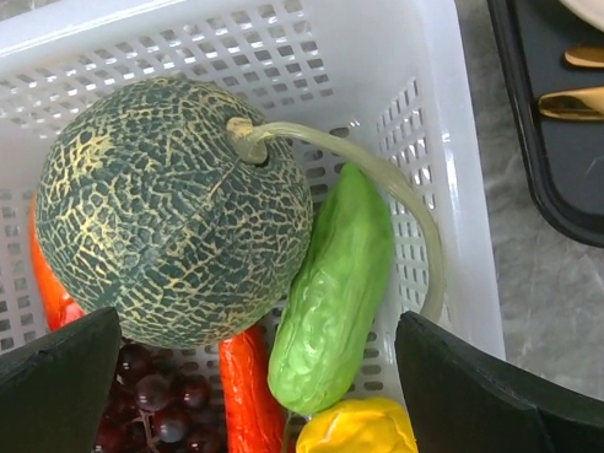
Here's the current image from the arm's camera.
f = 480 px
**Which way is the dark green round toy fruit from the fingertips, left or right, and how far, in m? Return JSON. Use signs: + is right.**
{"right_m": -0.033}

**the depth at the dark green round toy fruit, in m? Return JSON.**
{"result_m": 0.166}

